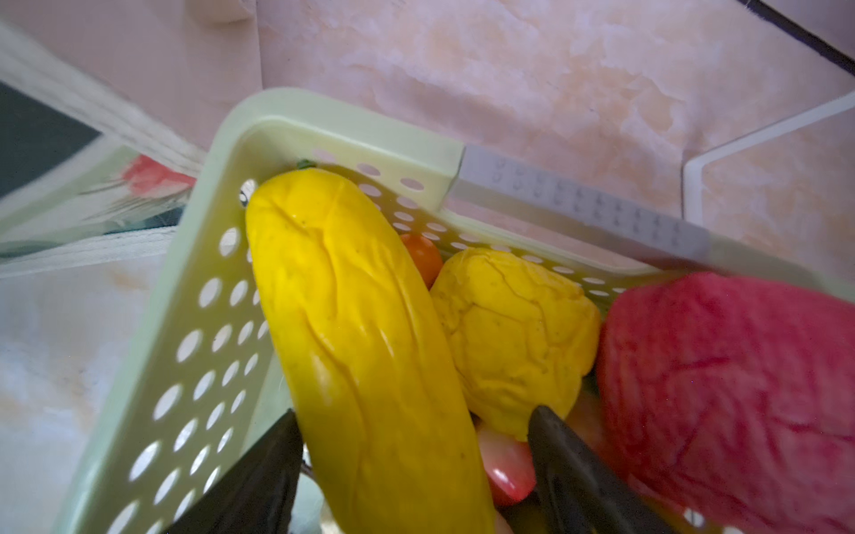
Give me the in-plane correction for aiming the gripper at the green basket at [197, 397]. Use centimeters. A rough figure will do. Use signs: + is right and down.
[-7, 0]
